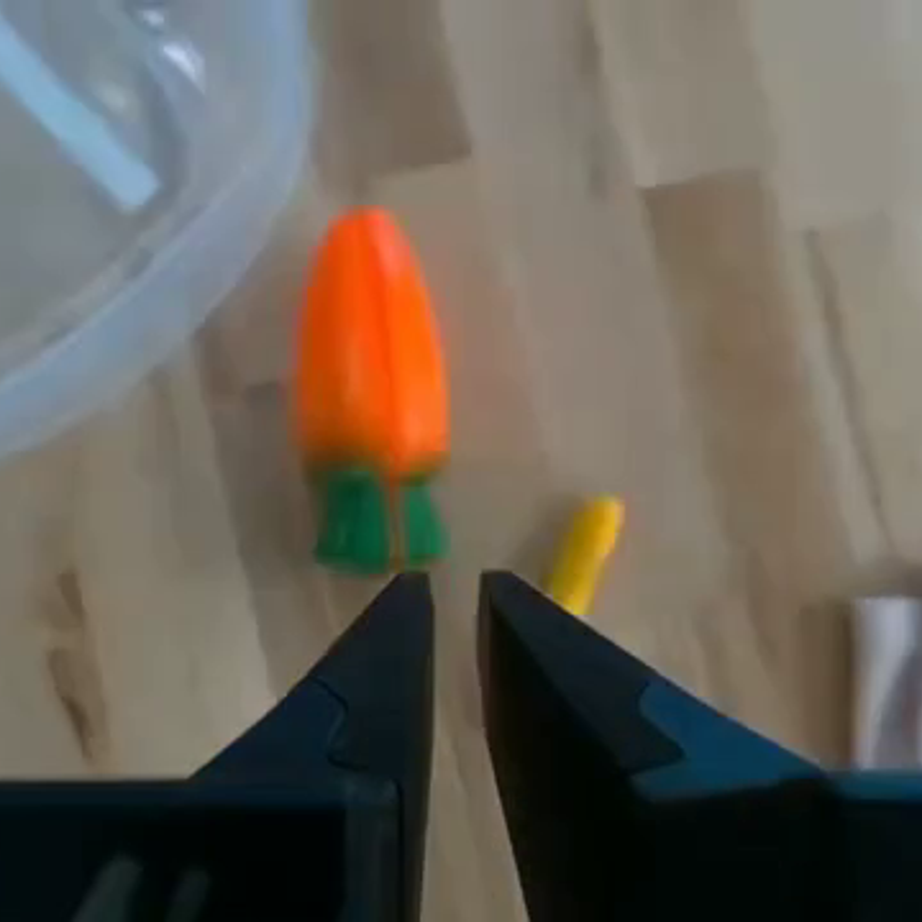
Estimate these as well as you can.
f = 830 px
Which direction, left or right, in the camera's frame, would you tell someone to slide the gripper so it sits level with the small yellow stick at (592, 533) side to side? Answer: right
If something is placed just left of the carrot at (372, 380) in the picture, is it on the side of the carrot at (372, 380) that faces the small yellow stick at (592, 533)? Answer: no
